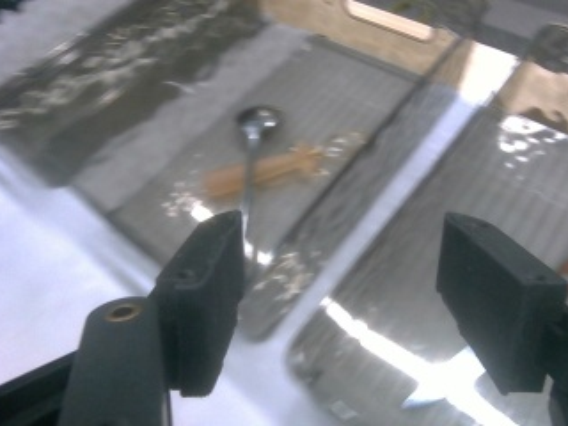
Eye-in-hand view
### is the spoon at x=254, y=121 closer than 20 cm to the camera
no

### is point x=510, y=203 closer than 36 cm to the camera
yes

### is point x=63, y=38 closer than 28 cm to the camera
no

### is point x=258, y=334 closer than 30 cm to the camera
yes

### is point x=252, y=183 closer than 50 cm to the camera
yes

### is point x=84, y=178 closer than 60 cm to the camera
yes

